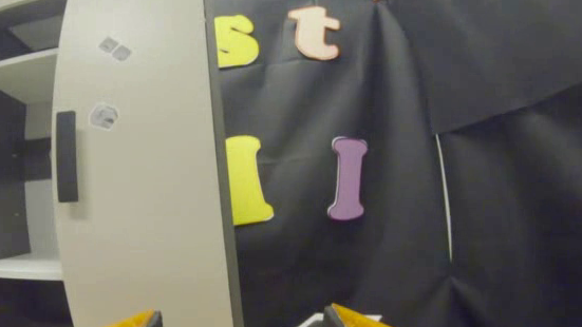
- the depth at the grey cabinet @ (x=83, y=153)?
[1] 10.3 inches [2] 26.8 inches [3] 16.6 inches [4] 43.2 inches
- 3
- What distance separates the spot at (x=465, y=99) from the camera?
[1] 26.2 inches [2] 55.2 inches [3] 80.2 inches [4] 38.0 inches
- 4
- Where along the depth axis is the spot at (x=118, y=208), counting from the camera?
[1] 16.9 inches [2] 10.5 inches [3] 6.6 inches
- 1
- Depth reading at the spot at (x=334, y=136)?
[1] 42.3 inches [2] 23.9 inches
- 1
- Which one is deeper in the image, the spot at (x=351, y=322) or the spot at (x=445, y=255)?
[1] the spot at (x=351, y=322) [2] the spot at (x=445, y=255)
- 2
